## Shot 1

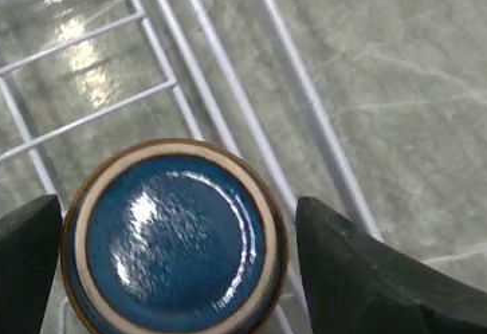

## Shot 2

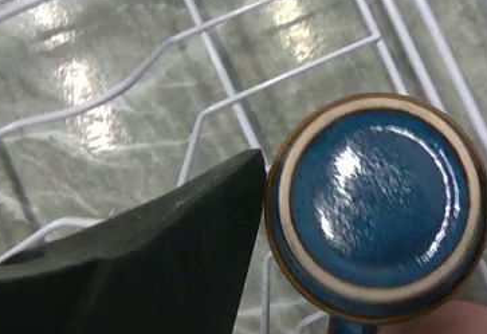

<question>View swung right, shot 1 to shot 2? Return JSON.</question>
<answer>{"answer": "no"}</answer>
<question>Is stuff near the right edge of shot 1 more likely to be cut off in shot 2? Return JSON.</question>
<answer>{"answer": "yes"}</answer>
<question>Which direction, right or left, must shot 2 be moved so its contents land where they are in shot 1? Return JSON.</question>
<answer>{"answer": "left"}</answer>
